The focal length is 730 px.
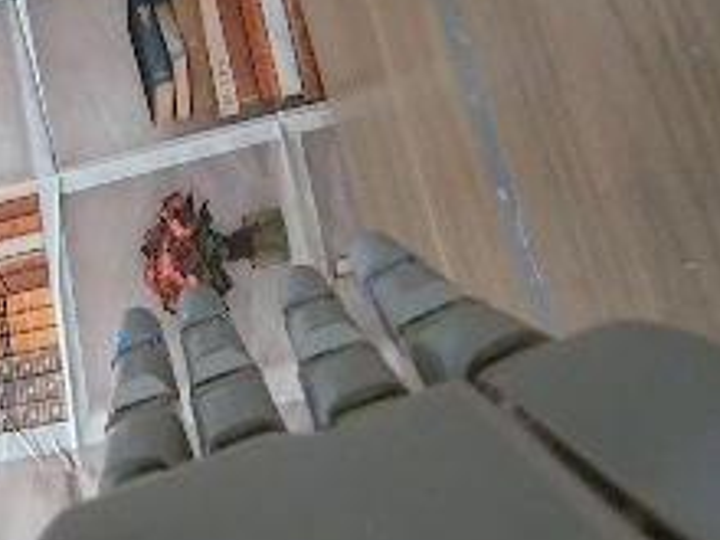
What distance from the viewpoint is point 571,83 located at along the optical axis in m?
0.260

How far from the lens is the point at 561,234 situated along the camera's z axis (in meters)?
0.294

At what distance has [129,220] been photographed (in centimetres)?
56.5

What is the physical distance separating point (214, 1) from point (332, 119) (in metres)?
0.137

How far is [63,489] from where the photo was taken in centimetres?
52.7

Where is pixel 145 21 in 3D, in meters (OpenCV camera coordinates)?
(-0.178, -0.194, 0.591)

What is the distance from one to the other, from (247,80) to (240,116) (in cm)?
2.8

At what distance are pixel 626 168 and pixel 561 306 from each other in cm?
7.7

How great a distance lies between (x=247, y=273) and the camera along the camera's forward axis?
574 mm

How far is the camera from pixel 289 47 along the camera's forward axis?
604 millimetres

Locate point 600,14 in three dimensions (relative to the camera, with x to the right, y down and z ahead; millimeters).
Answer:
(62, -66, 236)

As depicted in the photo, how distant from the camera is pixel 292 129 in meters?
0.595

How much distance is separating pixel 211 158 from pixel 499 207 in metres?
0.304

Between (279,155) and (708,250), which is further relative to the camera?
(279,155)

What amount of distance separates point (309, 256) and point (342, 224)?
0.034m

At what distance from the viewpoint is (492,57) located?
307 mm

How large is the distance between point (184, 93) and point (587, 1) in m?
0.407

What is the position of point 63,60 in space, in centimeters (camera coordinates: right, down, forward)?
(-24.7, -16.5, 57.5)

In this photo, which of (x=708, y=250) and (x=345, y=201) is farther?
(x=345, y=201)

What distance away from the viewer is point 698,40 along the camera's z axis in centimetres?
20.4
